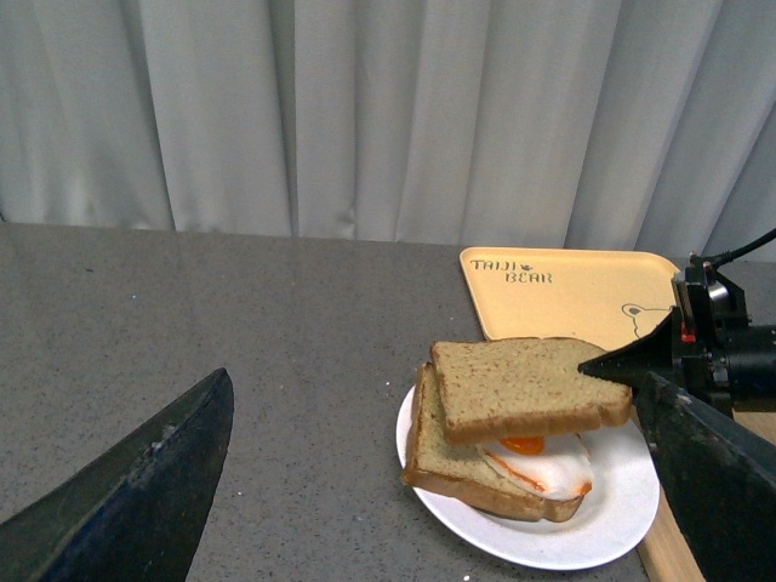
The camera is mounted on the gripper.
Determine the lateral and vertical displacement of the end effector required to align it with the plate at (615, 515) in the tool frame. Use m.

Right by 0.153 metres, down by 0.241 metres

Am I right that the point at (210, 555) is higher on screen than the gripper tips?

No

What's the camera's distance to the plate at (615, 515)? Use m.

0.344 metres

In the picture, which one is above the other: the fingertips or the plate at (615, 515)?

The fingertips

